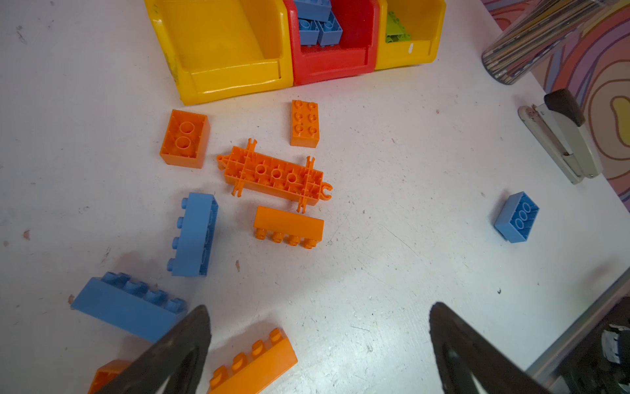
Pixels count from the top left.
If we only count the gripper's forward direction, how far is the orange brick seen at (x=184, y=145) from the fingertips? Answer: 16 centimeters in the pointing direction.
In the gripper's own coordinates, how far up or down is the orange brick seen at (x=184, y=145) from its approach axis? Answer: You'd move 3 centimeters up.
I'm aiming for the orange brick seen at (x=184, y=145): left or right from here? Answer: Left.
